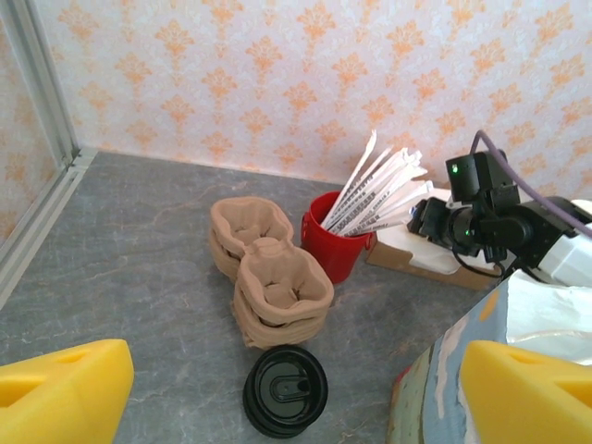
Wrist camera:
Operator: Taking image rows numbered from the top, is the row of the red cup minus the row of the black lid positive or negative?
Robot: negative
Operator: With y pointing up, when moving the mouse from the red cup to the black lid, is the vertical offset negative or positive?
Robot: negative
